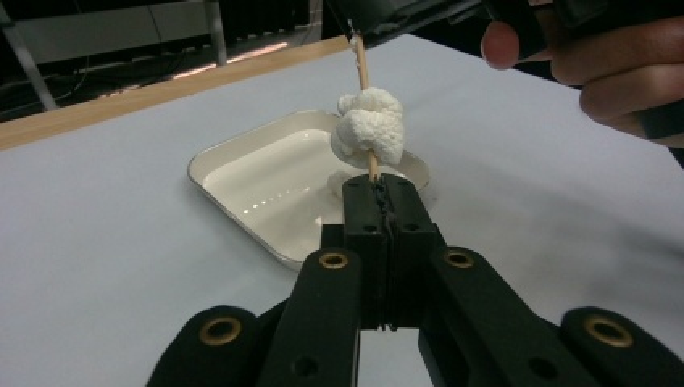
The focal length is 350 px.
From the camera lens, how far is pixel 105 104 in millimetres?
404

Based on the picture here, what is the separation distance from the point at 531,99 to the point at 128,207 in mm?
460

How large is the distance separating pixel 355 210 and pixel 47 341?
19.8 centimetres

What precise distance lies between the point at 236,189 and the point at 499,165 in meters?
0.239

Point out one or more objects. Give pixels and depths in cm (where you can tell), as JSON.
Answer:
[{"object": "skewer", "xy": [362, 65]}, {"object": "shallow tray", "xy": [242, 178], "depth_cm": 28.8}]

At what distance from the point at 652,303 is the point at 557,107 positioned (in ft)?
0.928

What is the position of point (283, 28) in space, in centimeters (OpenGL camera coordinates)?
(-41.7, 117.4, -247.0)

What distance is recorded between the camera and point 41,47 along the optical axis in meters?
1.337

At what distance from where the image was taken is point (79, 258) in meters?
0.222

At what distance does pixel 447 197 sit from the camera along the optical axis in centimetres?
28.9

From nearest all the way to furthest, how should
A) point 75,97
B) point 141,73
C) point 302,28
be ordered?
point 75,97 < point 141,73 < point 302,28

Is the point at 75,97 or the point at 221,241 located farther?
the point at 75,97

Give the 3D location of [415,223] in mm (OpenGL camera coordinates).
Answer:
(17, -7, -81)

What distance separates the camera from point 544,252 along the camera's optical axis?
25.1 cm

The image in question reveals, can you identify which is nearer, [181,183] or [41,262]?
[41,262]

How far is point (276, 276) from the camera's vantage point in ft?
0.724

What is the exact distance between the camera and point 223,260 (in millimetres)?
227

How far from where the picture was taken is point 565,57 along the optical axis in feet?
0.476
